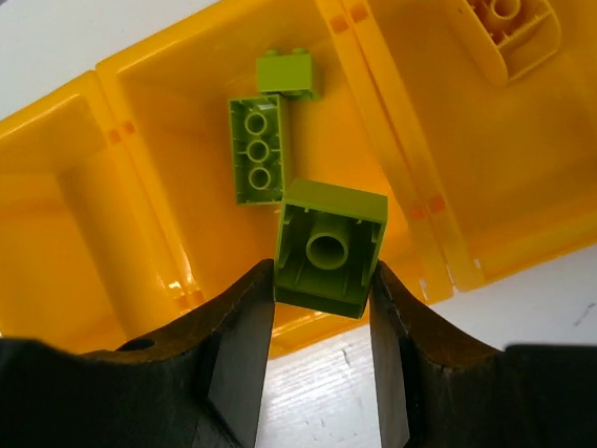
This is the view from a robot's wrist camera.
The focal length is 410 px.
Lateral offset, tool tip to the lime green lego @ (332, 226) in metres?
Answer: right: 0.004 m
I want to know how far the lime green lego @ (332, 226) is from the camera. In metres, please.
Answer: approximately 0.137 m
